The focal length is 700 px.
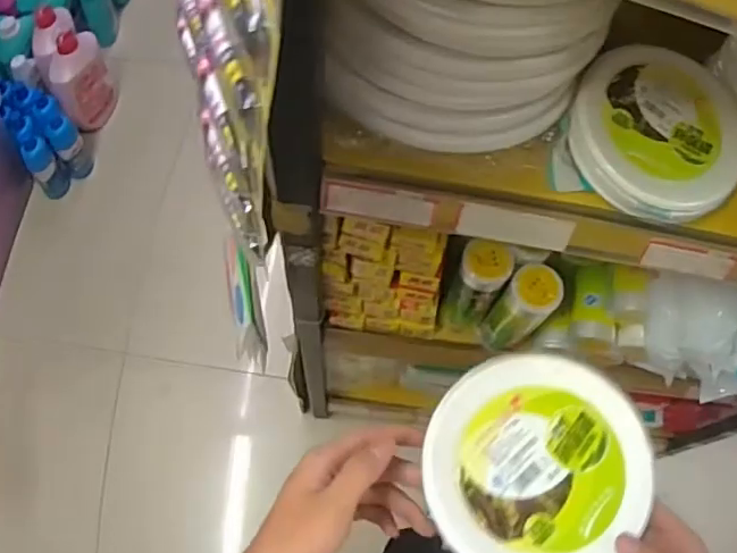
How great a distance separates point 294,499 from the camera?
0.393 m

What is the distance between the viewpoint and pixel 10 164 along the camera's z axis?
149.8 centimetres

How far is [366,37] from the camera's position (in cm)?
45.2

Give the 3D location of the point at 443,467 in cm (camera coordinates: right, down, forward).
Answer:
(4.3, 11.4, 40.6)

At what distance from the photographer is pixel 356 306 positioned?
866 millimetres

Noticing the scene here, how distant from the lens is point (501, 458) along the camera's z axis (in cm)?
41.5

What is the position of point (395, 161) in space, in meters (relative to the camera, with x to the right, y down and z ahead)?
(0.019, -0.089, 0.537)

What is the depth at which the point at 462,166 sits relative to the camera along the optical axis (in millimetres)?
534

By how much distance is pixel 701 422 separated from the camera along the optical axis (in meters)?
1.215

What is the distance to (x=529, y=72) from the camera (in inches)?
17.81

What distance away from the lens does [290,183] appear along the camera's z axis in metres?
0.540
